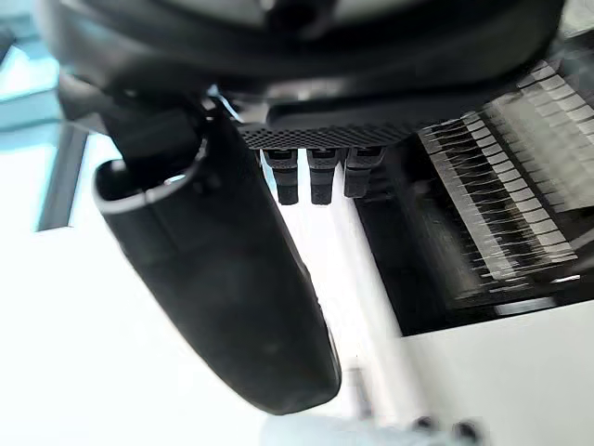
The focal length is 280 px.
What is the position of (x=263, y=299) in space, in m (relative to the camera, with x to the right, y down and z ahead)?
(-0.009, 0.017, 0.064)

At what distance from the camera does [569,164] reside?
0.491 m

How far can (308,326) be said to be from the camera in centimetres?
7.5

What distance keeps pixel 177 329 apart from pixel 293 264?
0.030 meters

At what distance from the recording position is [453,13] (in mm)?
40

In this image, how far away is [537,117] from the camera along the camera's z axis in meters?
0.547

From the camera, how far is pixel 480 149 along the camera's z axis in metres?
0.538

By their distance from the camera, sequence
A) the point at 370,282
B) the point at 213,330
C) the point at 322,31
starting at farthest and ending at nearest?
the point at 370,282, the point at 213,330, the point at 322,31

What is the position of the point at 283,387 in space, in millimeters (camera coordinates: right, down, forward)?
(-5, 46, 79)

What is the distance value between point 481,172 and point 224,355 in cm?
58.4

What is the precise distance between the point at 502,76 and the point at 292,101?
0.037 meters

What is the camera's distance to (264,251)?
0.202 ft

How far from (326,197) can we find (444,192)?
1.373 feet

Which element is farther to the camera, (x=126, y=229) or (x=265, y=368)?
(x=265, y=368)

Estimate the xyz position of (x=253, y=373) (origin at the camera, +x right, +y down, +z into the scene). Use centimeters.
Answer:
(-1.2, 3.9, 7.4)

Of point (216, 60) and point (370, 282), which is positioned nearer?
point (216, 60)

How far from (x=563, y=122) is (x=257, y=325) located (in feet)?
2.408

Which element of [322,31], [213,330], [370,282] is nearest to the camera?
[322,31]

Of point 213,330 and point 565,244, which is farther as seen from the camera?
point 565,244

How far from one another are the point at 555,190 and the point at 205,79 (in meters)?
0.622

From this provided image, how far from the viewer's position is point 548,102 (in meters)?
0.561

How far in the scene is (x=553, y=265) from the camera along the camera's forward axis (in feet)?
1.386

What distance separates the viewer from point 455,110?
5.4cm
